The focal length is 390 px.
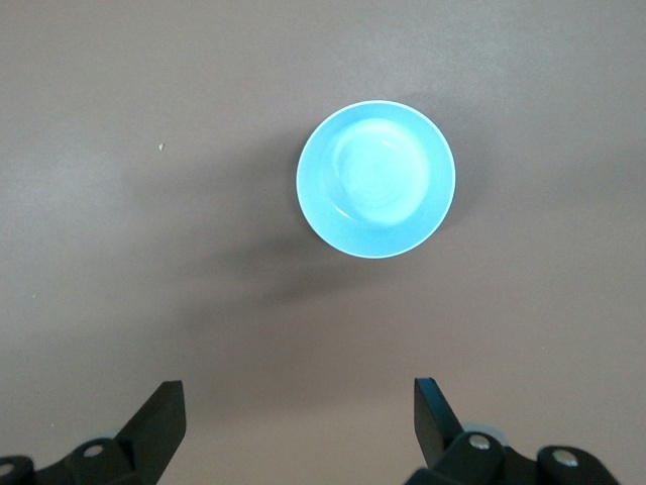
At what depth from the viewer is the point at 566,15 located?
0.29 m

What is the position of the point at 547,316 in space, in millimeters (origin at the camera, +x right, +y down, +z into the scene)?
(207, 68, 361)

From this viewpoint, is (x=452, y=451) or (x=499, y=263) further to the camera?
(x=499, y=263)

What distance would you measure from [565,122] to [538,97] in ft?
0.10

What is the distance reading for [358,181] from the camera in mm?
343

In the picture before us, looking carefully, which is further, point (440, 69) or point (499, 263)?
point (499, 263)

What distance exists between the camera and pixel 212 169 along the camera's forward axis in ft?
1.16

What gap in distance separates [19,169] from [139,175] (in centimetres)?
12.0

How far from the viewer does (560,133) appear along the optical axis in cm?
31.5

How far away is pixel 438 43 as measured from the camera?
305 millimetres

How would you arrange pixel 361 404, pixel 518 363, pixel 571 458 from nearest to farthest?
pixel 571 458 < pixel 518 363 < pixel 361 404

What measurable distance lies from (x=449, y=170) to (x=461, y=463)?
244mm

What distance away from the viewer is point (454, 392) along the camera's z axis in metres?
0.39

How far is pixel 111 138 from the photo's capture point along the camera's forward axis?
0.35 metres

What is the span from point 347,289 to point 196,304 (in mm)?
153

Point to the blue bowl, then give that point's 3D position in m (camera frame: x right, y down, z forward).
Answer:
(375, 180), at (0.044, -0.056, 0.341)

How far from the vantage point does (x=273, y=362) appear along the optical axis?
0.40 meters

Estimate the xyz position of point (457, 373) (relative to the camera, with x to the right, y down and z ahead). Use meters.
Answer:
(0.132, 0.129, 0.387)
